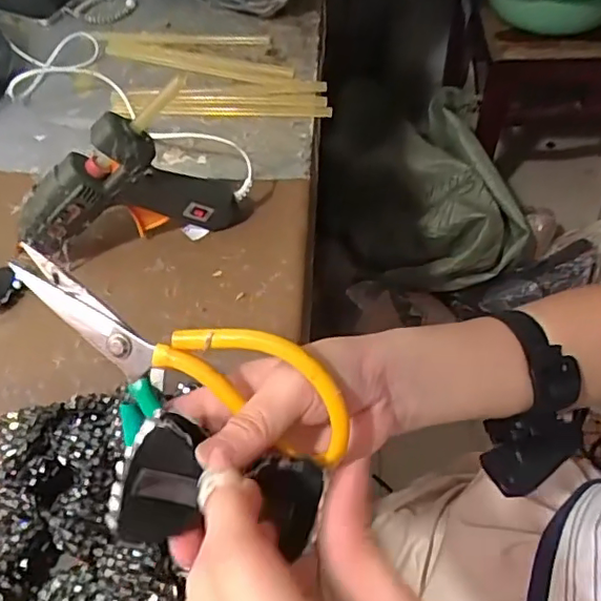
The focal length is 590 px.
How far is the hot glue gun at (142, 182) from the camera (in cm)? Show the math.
Edge pixels: (178, 77), (22, 242)
Actual size ≈ 20.7 cm
Size in pixels = sqrt((178 - 22)^2 + (242 - 77)^2) = 227 px
Depth = focal length * actual size / size in pixels = 590 * 20.7 / 227 = 53.8 cm
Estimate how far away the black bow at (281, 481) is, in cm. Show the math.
Edge pixels: (117, 473), (311, 537)
Actual size ≈ 8.8 cm
Size in pixels = sqrt((311 - 117)^2 + (537 - 473)^2) = 204 px
Depth = focal length * actual size / size in pixels = 590 * 8.8 / 204 = 25.5 cm
